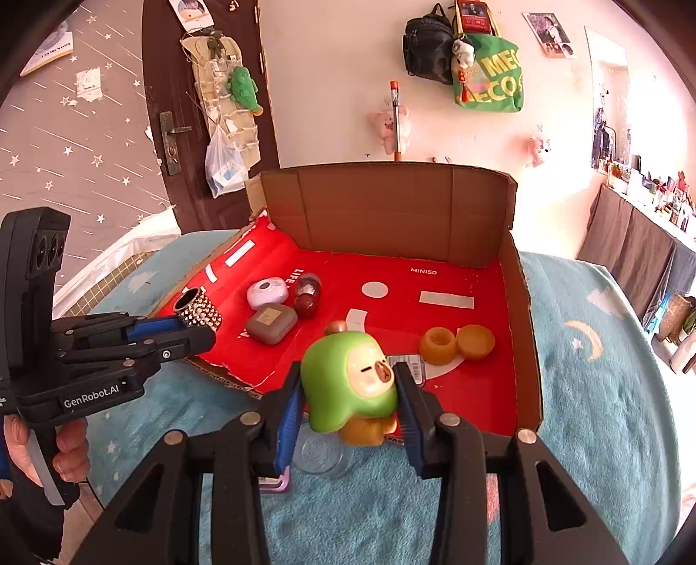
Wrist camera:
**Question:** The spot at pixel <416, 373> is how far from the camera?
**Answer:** About 0.203 m

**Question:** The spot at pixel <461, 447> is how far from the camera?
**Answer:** About 0.062 m

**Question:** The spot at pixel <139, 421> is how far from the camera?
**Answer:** About 0.199 m

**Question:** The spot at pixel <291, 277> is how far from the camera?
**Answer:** About 0.369 m

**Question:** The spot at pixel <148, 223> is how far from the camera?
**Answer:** About 0.652 m

